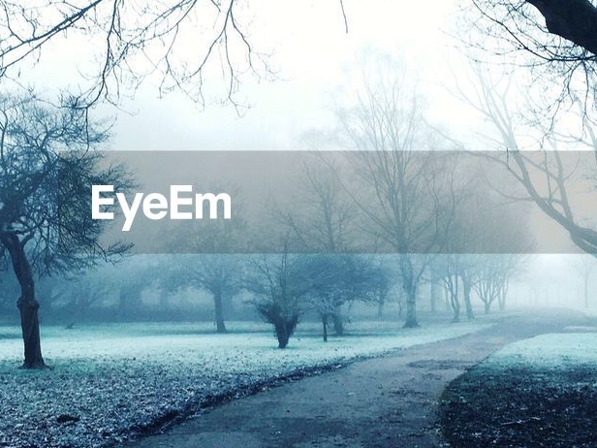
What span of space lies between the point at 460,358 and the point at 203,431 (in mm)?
11558

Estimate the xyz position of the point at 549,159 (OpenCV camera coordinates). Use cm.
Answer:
(1150, -299, 3440)

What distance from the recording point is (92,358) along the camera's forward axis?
71.6 ft

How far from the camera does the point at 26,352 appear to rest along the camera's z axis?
19313 millimetres

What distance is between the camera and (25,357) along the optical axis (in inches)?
754

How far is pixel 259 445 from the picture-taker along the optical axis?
812cm

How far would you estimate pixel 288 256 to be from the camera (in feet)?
112

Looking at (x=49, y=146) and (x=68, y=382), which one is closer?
(x=68, y=382)

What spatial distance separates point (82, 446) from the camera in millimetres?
7967

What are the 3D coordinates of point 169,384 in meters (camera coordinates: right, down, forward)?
(-2.50, 3.08, 13.90)

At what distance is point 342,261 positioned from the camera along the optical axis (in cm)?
3555

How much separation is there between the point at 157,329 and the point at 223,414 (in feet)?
115

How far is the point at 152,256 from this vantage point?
47828mm

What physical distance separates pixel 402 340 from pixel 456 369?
1318cm

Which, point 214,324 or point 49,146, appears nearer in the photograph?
point 49,146

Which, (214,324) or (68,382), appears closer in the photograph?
(68,382)

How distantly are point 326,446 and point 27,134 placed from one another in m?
14.3

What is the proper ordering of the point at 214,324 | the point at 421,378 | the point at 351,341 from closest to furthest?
1. the point at 421,378
2. the point at 351,341
3. the point at 214,324

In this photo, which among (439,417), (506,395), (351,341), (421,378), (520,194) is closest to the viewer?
(439,417)

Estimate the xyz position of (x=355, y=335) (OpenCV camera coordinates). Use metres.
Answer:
(2.66, 5.34, 35.55)

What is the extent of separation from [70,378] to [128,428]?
24.0 feet

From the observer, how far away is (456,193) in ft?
147

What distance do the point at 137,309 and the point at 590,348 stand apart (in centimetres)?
3373
